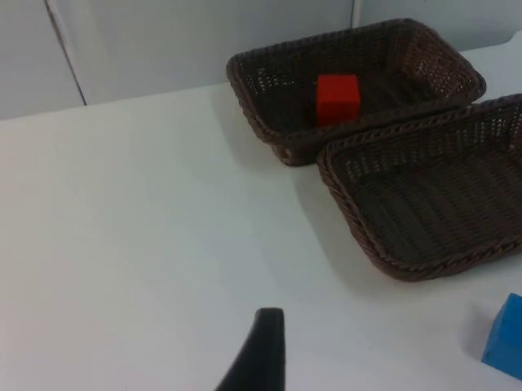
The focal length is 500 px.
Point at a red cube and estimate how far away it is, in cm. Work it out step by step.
Position in the image: (338, 90)
Edge pixels: (317, 101), (360, 101)
Size in the image = 360 - 317 = 43 px
True size ≈ 5.0 cm
Distance = focal length * true size / size in the image = 500 * 5.0 / 43 = 58.1 cm
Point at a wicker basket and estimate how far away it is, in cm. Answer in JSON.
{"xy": [412, 75], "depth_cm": 70.8}
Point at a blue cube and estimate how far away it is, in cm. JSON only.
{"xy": [502, 353], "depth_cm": 42.5}
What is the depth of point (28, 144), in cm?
67.3
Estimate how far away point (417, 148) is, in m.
0.582
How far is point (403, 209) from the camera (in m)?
0.552
